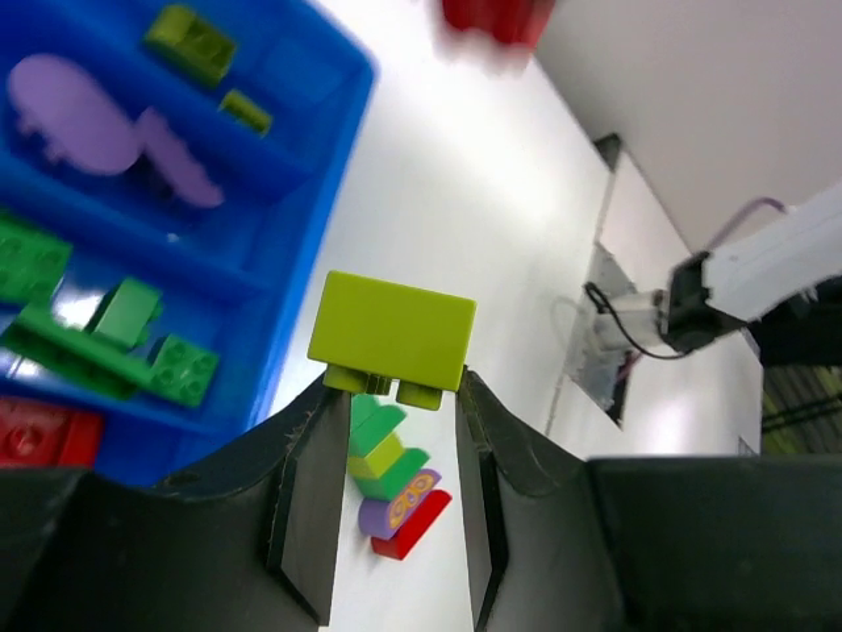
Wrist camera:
To be horizontally centred in the photo, the green brick at (182,368) would need to move right.
The horizontal direction the yellow-green brick at (384,329) must move in the image to reach the green brick at (182,368) is left.
The purple brick at (382,519) reaches the blue tray at (229,270) after moving, by the camera's directions, 7.5 cm to the left, 16.5 cm up and 8.1 cm back.
Toward the green brick at (182,368), the blue tray at (229,270) must move in the image in this vertical direction: down.
Pushing the blue tray at (229,270) to the yellow-green brick at (384,329) moves it, in depth from the camera, closer
